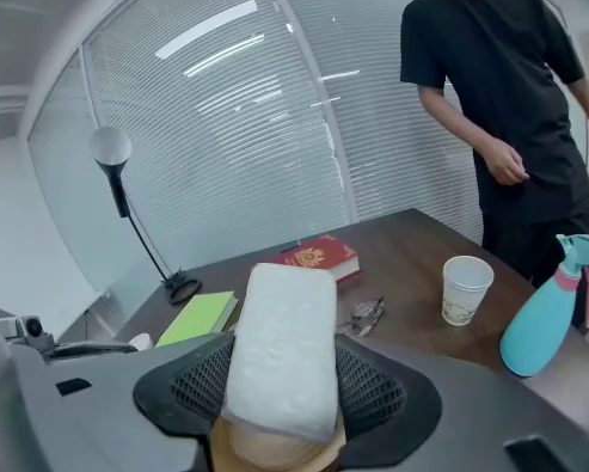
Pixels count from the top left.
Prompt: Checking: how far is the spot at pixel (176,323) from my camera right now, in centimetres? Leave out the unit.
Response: 38.5

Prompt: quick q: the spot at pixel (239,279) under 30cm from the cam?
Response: No.

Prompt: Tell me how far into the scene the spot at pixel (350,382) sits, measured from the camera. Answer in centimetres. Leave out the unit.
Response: 8.1

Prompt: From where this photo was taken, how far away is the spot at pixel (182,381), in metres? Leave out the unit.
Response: 0.055

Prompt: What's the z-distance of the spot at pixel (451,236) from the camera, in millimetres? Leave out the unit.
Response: 410

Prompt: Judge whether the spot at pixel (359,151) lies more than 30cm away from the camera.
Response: Yes.

